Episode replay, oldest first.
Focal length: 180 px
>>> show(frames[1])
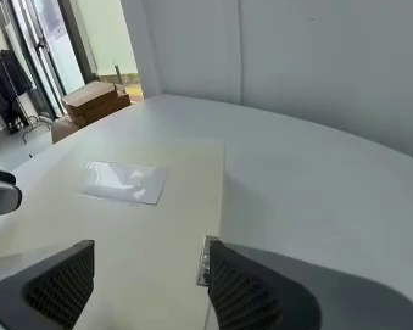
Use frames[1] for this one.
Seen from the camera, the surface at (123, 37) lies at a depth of 87.6 cm.
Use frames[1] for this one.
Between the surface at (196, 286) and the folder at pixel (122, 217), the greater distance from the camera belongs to the folder at pixel (122, 217).
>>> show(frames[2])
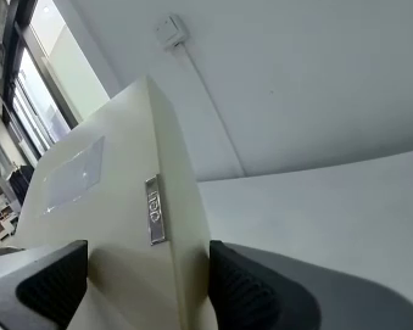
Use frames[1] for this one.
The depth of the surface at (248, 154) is 32.4 cm.
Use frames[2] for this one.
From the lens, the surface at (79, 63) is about 99.2 cm away.
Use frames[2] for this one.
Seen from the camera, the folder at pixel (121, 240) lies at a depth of 9.6 cm.
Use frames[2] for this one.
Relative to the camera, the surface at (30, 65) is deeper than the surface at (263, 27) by 77.0 cm.
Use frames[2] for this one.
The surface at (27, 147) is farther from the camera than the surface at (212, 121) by 158.6 cm.
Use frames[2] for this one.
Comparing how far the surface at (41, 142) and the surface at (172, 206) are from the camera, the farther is the surface at (41, 142).
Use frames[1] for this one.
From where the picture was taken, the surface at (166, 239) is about 14.1 cm away.
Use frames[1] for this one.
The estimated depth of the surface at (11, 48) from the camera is 157.8 cm.
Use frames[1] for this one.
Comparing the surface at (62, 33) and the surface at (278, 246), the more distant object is the surface at (62, 33).
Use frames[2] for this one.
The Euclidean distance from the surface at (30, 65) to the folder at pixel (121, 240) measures 234.6 cm.
